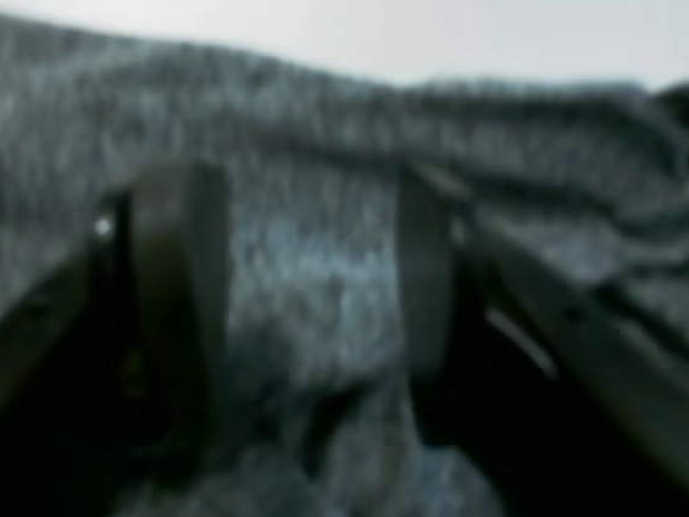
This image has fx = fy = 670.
Operator: Pixel (73, 12) closer than 10 inches to the lens? Return a boolean.
Robot: True
Operator: Pixel (400, 138) closer than 10 inches to the lens? Return a boolean.
Robot: True
Operator: Pixel (679, 460) closer than 1.1 inches to the lens? Return a boolean.
Robot: False
Operator: Pixel (521, 207) closer than 13 inches to the lens? Return a boolean.
Robot: True
